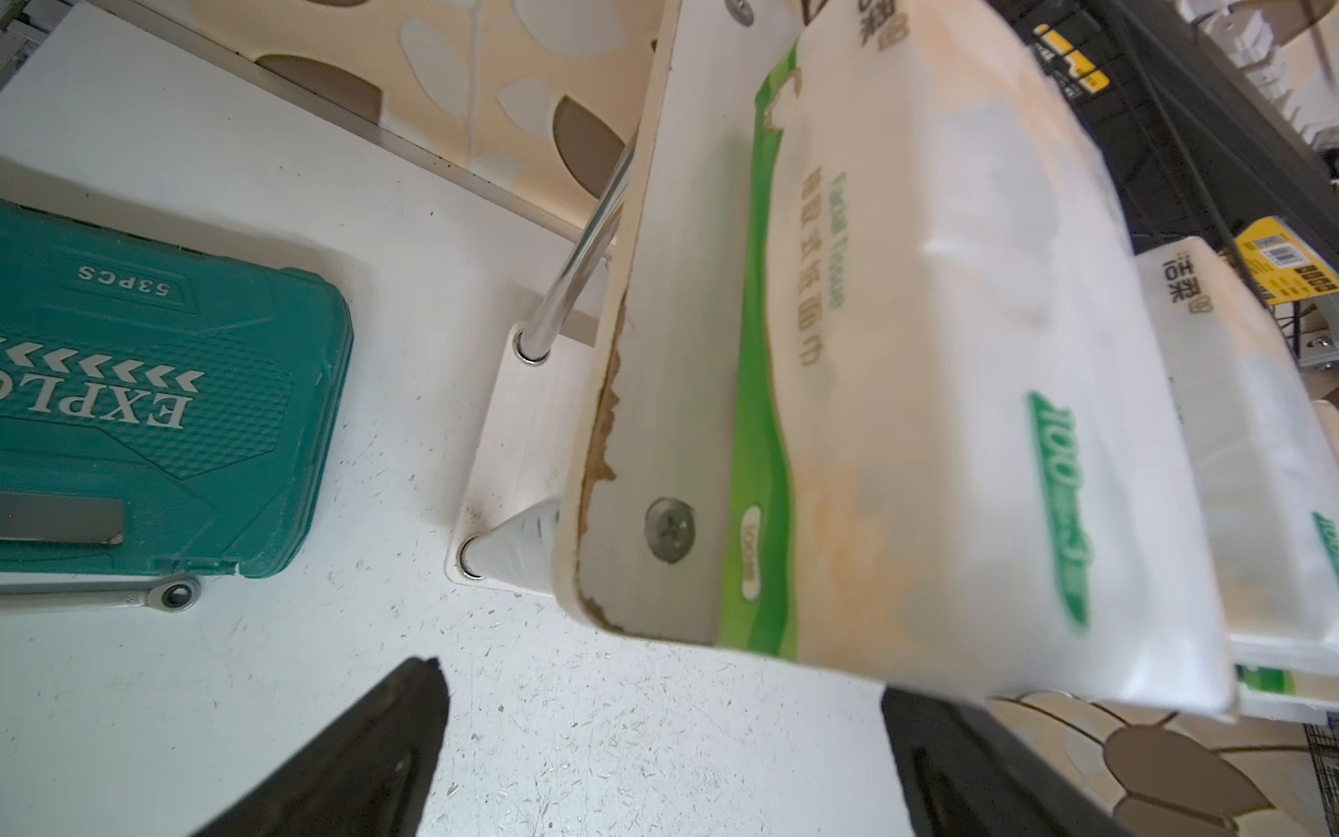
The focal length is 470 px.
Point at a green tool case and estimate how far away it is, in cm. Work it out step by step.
Position in the image: (174, 358)
Endpoints: (167, 574), (176, 247)
Span in pixels = sqrt((176 - 167)^2 + (574 - 247)^2) = 327 px
Real span ≈ 18.8 cm
Distance from the camera = focal length * real span / span in pixels = 470 * 18.8 / 327 = 27.0 cm
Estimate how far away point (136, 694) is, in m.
0.28
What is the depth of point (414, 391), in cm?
39.5
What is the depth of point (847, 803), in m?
0.51
